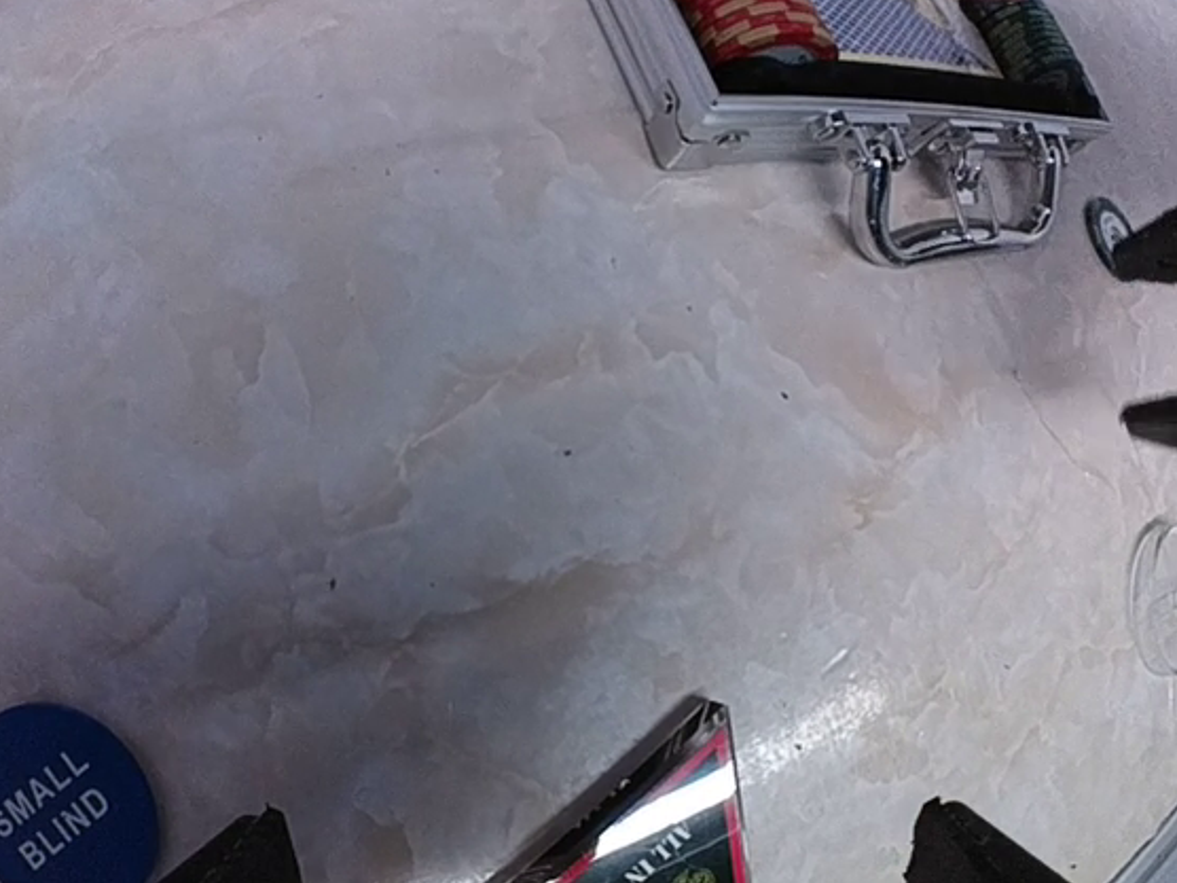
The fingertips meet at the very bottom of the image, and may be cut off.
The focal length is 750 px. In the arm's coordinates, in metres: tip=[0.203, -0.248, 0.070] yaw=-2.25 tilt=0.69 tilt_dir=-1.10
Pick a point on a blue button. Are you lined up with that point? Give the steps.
Blue button: at (53, 795)
Where the gripper would land if it went straight down: (502, 770)
Gap right in the image ≈ -0.100 m
Gap up in the image ≈ -0.007 m
Image right, in the arm's axes = (cos(yaw), sin(yaw)) = (cos(-2.25), sin(-2.25)) = (-0.628, -0.778)
Image up, in the arm's axes = (-sin(yaw), cos(yaw)) = (0.778, -0.628)
Move = gap right × image right + gap up × image up = -0.100 × (-0.628, -0.778) + (-0.007) × (0.778, -0.628) = (0.057, 0.082) m
Goal = tip + move = (0.203, -0.248) + (0.057, 0.082) = (0.260, -0.166) m
Distance to move = √(0.057² + 0.082²) = 0.100 m
Lined up (within 0.02 m)? 0.100 ≥ 0.02, so no
